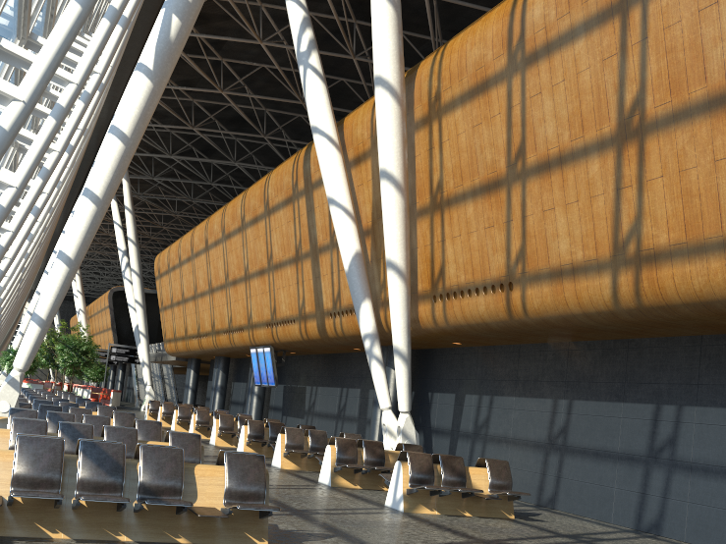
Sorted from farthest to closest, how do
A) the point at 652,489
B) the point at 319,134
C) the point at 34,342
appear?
the point at 319,134
the point at 34,342
the point at 652,489

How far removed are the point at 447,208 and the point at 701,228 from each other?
6181mm

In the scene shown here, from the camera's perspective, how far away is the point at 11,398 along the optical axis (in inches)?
580

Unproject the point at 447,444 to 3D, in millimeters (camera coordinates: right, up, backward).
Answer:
(1894, -3860, -19116)

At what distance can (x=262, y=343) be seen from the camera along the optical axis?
92.1ft

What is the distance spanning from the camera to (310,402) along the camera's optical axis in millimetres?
27942

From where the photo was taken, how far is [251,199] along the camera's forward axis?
27.4m

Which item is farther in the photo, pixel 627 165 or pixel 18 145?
pixel 18 145

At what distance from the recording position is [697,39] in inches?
402

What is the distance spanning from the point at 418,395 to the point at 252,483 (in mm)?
12858

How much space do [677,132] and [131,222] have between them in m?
39.2

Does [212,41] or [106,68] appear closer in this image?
[106,68]

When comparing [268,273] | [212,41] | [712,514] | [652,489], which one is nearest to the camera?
[712,514]

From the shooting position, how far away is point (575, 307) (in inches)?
502

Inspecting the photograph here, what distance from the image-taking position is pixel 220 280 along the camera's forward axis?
1260 inches

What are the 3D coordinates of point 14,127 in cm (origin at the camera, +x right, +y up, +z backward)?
(-212, 87, -540)

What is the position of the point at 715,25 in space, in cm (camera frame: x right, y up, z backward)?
(395, 275, -996)

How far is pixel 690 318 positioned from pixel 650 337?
2.46 meters

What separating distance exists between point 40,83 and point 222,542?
4.55 meters

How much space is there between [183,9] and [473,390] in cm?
943

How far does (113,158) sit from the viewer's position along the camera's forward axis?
48.7 ft

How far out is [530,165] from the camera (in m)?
13.4

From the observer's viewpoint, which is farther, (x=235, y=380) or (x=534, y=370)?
(x=235, y=380)
